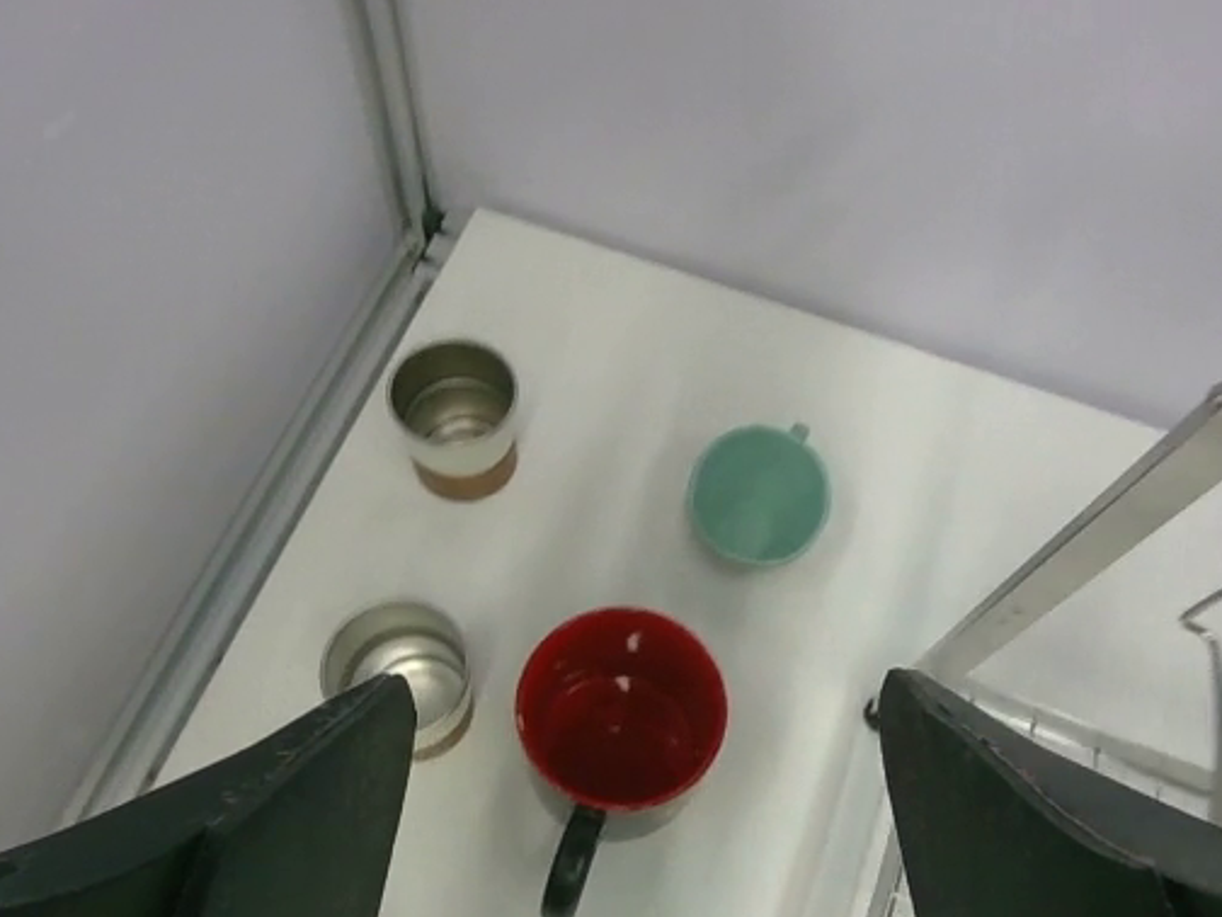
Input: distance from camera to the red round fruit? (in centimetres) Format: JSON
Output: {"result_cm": null}
Input: width of the teal cup? (in centimetres) Format: JSON
Output: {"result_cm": 8.8}
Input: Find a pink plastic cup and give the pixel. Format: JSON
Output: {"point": null}
